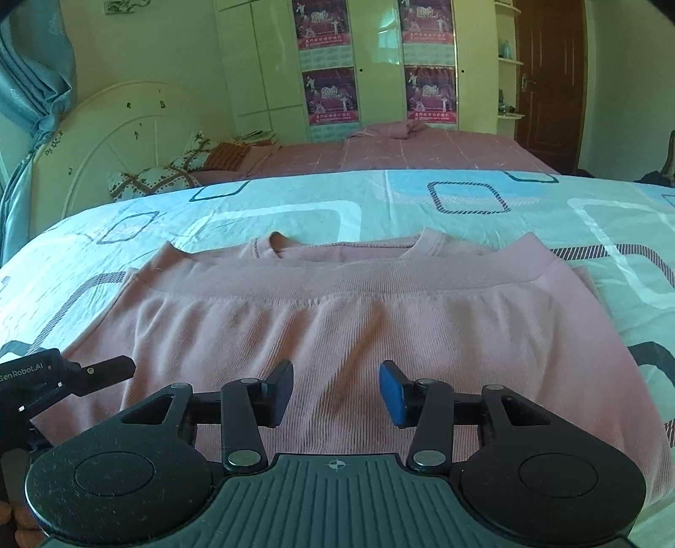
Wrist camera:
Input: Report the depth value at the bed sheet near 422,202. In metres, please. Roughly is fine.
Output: roughly 0.39 m
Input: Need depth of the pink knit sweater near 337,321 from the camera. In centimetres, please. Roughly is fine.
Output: roughly 23 cm
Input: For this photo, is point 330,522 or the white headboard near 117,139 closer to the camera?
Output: point 330,522
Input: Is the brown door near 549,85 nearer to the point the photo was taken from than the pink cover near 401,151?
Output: no
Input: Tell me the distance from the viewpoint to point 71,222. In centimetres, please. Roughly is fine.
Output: roughly 56 cm
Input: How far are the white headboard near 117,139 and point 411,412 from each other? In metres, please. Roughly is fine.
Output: roughly 1.53 m
